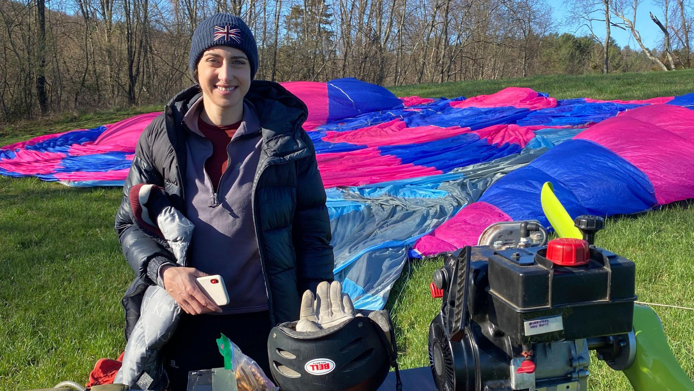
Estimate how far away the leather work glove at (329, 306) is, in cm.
126.7
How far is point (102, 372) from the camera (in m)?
2.416
